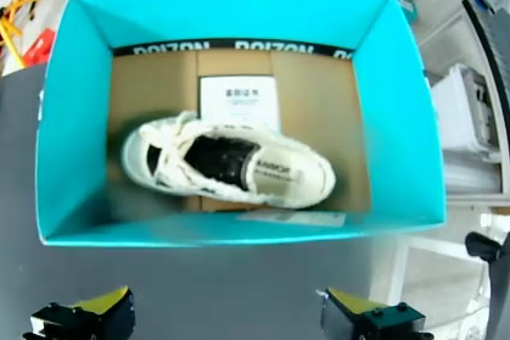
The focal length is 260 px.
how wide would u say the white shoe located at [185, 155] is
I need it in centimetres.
7.9
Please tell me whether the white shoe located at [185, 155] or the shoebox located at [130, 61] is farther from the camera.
shoebox
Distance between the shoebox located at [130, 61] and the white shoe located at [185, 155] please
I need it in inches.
8.0
